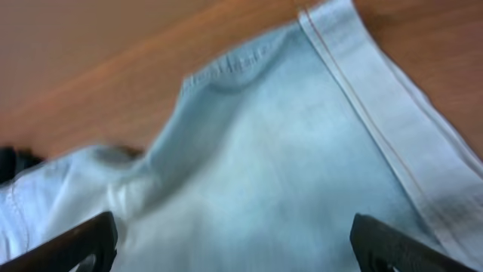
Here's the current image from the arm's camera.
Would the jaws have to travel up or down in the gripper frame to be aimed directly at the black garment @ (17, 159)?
down
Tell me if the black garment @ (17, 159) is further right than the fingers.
no
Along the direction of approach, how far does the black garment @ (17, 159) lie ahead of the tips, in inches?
9.6 in
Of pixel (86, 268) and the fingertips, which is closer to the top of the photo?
the fingertips
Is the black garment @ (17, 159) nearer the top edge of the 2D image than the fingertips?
yes
